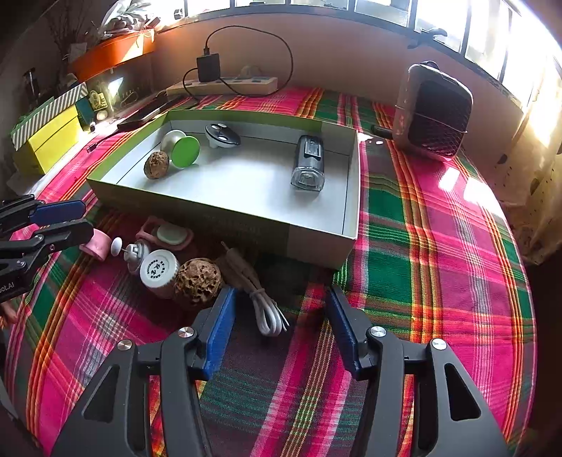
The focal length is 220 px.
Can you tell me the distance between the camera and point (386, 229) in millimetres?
163

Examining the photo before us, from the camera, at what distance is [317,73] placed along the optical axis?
1.287 ft

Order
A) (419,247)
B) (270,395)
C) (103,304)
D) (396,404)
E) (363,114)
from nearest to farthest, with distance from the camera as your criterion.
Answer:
(396,404)
(270,395)
(103,304)
(419,247)
(363,114)

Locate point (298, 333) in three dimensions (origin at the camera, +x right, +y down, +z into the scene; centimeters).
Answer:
(1.1, 5.6, 11.5)

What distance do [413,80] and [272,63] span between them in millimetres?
358

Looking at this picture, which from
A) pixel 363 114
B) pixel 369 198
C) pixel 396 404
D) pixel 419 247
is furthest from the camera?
pixel 363 114

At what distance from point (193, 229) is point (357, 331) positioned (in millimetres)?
125

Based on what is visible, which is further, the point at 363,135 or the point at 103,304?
the point at 363,135

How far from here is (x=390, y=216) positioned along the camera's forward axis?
6.79 inches

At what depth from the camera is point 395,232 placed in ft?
0.529

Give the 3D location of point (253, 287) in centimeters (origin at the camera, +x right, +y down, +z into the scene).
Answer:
(-1.5, 2.9, 12.2)

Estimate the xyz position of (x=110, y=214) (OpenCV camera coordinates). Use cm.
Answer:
(-16.5, -2.1, 16.3)

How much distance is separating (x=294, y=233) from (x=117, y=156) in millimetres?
210

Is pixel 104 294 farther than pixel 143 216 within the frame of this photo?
No

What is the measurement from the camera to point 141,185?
0.605 feet

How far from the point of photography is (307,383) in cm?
9.7

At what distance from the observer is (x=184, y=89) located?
0.366 m

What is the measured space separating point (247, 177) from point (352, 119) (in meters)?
0.233

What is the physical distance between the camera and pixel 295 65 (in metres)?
0.389

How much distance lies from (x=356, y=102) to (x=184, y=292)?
468 mm

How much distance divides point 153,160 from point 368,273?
0.210 meters

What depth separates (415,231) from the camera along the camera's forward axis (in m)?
0.163

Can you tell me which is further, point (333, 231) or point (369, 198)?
point (369, 198)
